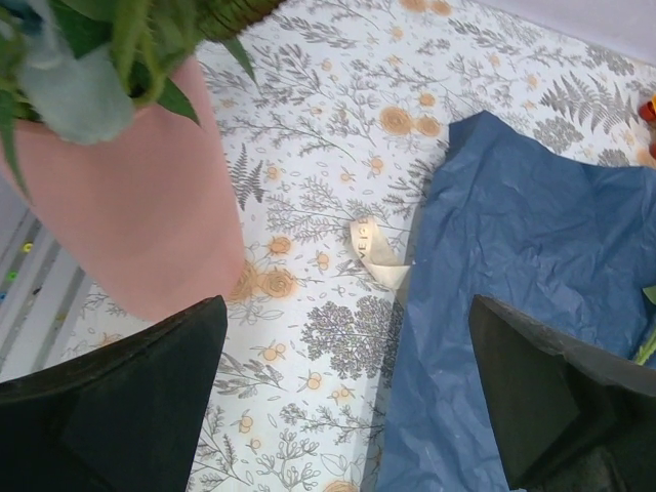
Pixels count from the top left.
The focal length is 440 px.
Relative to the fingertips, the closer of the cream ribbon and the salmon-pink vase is the salmon-pink vase.
